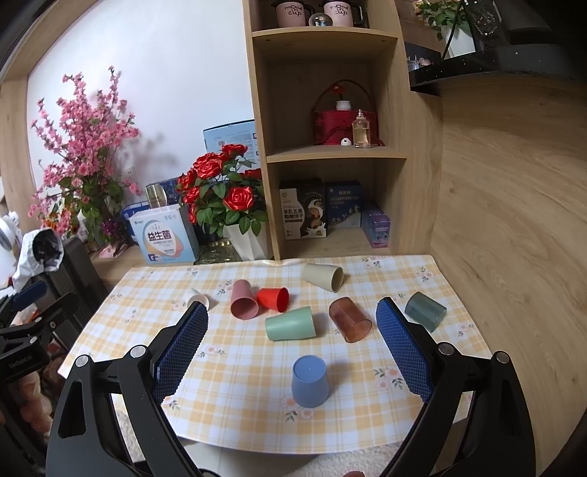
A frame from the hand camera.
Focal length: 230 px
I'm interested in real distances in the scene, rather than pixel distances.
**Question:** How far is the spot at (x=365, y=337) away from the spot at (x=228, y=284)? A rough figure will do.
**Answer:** 44 cm

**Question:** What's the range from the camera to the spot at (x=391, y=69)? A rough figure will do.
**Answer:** 49 cm

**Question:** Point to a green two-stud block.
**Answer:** Not in view

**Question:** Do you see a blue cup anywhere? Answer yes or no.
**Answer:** Yes

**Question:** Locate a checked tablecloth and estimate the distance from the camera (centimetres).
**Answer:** (x=239, y=367), 43 cm

